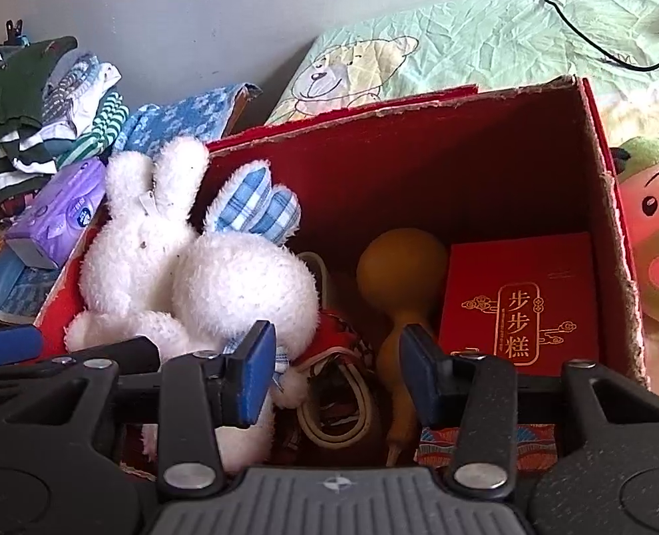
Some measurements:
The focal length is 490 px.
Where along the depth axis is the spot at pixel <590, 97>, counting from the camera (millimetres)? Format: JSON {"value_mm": 187}
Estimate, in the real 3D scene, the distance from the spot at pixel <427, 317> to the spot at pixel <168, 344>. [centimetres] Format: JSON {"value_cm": 14.1}
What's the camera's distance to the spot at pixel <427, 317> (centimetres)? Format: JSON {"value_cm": 27.8}
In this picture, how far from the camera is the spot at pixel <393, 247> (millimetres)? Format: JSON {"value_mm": 283}
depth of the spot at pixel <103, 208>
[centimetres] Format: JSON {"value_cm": 30.4}
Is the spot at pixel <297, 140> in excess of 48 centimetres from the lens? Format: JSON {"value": false}
